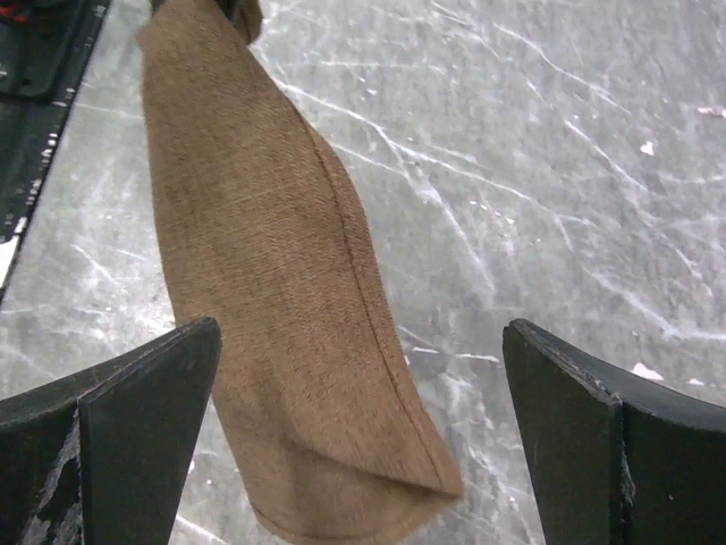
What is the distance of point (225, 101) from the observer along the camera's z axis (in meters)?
0.161

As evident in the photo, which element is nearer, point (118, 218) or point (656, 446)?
point (656, 446)

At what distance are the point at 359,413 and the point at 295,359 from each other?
0.033m

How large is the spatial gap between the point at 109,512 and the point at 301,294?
0.318 feet

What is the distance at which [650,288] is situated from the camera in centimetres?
34.4

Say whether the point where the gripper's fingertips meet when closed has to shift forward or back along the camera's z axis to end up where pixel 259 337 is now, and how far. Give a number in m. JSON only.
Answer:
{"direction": "forward", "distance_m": 0.032}

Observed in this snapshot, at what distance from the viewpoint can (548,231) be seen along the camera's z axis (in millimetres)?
352

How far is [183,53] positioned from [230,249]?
0.212 ft

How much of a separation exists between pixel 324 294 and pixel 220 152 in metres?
0.061

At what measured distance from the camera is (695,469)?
0.192 ft

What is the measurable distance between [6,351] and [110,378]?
10.45 inches

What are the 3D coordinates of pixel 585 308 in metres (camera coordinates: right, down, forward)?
(0.155, 0.025, 0.336)

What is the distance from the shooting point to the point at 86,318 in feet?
1.024

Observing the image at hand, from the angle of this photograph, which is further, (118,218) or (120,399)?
(118,218)

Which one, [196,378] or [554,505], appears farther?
[196,378]

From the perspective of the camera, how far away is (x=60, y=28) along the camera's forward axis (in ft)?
1.199

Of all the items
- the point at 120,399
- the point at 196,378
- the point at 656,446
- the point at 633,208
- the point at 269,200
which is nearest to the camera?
the point at 656,446

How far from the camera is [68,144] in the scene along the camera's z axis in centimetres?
34.8

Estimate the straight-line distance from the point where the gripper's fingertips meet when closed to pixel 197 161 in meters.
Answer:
0.079

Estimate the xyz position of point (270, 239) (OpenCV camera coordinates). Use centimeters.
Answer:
(-3.2, -1.2, 17.2)

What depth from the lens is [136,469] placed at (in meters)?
0.102

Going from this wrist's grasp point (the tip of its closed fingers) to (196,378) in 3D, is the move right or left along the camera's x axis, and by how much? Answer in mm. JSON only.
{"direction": "left", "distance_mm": 45}

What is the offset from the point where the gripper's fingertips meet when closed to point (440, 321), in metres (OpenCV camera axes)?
(0.052, 0.015, 0.177)

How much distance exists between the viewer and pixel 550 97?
388 millimetres

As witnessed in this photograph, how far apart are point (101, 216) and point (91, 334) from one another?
0.080 m

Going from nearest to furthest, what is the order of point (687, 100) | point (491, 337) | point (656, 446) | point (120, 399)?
1. point (656, 446)
2. point (120, 399)
3. point (491, 337)
4. point (687, 100)

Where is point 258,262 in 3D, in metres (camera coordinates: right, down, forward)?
(-0.037, -0.003, 0.174)
